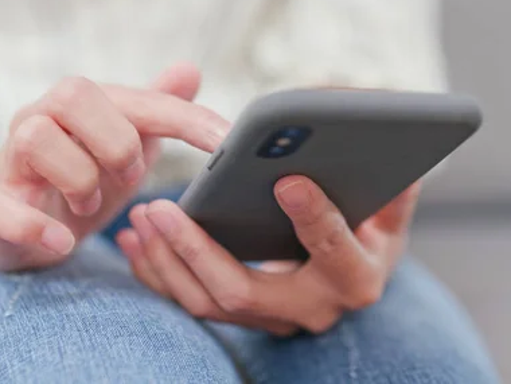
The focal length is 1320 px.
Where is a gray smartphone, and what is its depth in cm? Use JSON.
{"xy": [322, 154], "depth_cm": 48.7}
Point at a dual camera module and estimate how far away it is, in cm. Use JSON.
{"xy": [284, 142], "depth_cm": 47.2}
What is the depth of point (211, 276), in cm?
54.6
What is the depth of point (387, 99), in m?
0.464
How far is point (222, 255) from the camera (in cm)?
54.9
